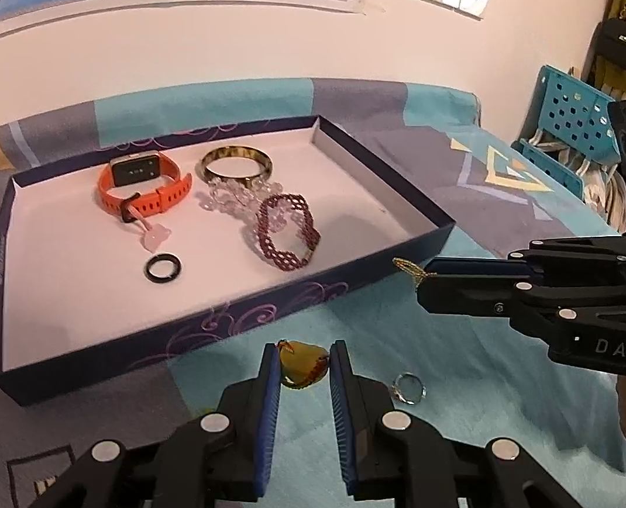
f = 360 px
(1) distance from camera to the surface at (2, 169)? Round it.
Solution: roughly 25 centimetres
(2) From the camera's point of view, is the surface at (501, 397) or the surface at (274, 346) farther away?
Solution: the surface at (501, 397)
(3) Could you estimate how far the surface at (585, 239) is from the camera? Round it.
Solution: roughly 17 centimetres
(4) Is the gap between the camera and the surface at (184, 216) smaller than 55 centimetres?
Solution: yes
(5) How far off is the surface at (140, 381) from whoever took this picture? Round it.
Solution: roughly 15 centimetres
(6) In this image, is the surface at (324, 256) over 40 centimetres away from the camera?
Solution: no
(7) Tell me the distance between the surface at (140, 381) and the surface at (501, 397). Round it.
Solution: roughly 20 centimetres
